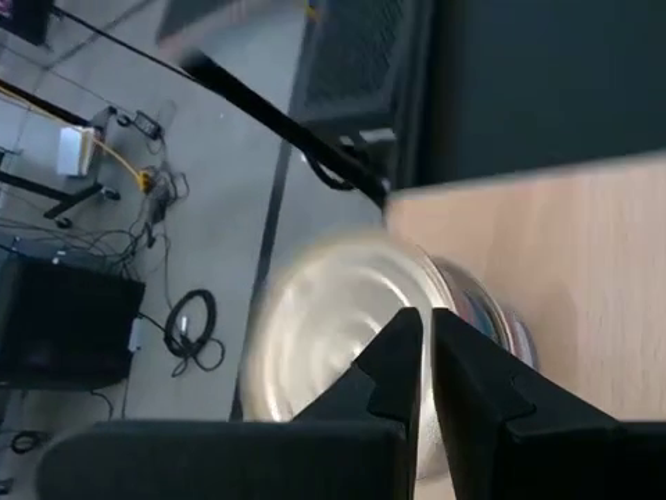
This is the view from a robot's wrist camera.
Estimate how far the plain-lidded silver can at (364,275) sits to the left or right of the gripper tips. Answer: Left: 1.7 centimetres
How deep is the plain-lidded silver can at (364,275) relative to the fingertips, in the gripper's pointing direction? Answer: Approximately 4.1 centimetres
